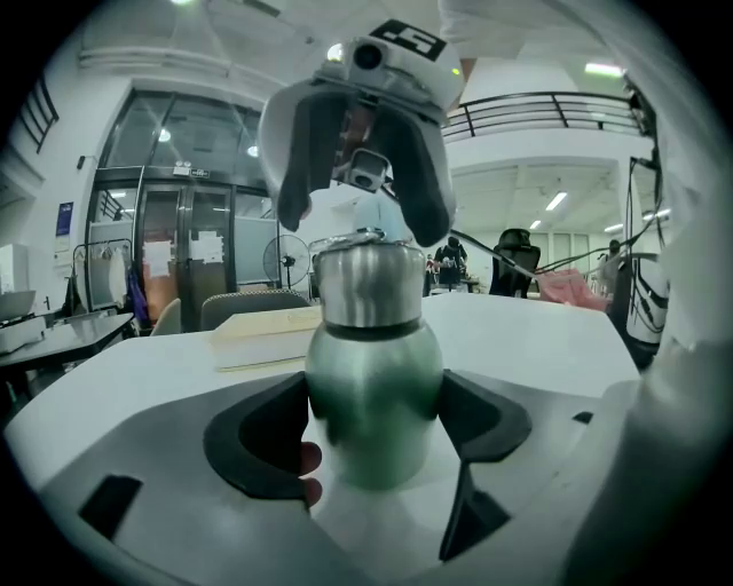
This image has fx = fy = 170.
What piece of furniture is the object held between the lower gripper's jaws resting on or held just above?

A table

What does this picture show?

A fisheye view of two grippers around a metal bottle at a white table, in a bright indoor space with glass doors, chairs and a fan behind.

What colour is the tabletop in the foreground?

White

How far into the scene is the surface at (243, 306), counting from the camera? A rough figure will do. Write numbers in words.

Forty-one centimetres

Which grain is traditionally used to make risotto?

Rice

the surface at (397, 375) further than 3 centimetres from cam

Yes

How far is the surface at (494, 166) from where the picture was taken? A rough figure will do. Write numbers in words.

Two hundred thirty-nine centimetres

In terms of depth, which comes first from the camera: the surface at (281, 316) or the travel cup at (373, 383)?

The travel cup at (373, 383)

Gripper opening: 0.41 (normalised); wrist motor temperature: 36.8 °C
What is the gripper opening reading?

0.41 (normalised)

